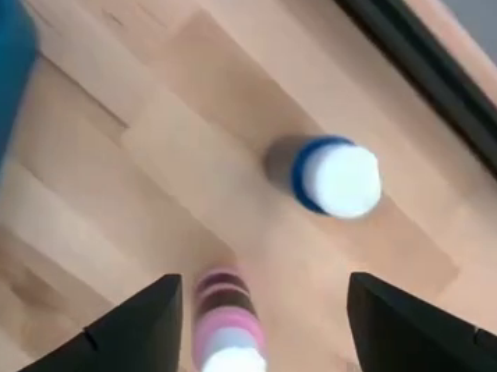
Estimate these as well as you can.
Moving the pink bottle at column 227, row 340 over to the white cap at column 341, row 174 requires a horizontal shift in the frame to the right.
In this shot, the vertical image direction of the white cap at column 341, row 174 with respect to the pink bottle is up.
